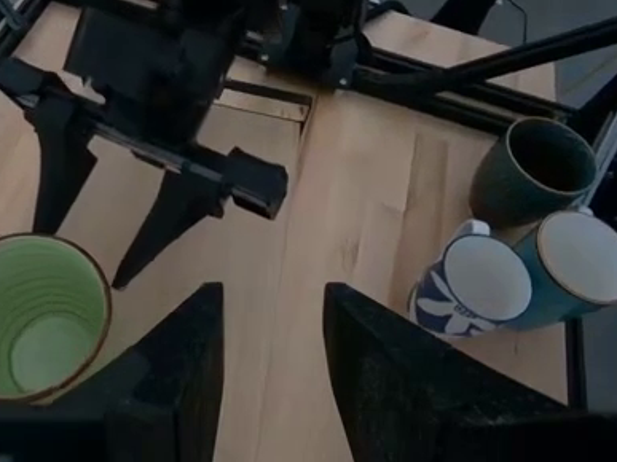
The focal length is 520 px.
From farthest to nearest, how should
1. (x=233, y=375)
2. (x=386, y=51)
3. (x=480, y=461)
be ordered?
(x=386, y=51)
(x=233, y=375)
(x=480, y=461)

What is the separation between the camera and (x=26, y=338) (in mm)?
260

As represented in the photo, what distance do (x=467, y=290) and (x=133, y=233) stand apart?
1.099ft

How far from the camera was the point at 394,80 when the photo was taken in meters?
0.693

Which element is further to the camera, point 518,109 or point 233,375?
point 518,109

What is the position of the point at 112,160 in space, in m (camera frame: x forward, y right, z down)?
(0.567, -0.225, -0.082)

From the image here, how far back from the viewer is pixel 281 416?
491mm

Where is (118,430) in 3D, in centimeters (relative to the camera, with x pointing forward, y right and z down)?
(3.7, -1.4, 1.5)

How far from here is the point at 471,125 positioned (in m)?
0.720

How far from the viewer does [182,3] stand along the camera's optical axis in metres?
0.276

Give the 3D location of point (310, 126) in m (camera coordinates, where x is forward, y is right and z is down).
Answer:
(0.660, 0.000, -0.133)

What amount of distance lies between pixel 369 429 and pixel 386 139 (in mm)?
618

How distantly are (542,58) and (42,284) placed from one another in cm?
61.3

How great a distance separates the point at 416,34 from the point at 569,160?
30.8cm

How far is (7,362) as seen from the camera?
0.836 ft

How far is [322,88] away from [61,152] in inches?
18.40

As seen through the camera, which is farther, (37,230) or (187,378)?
(37,230)

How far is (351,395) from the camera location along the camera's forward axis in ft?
0.299

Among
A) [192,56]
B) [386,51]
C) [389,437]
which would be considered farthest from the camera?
[386,51]

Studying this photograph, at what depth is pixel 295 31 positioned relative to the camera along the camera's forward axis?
65.1 centimetres

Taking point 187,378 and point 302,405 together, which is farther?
point 302,405

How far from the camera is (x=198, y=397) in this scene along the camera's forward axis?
72mm

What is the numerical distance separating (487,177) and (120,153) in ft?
1.369
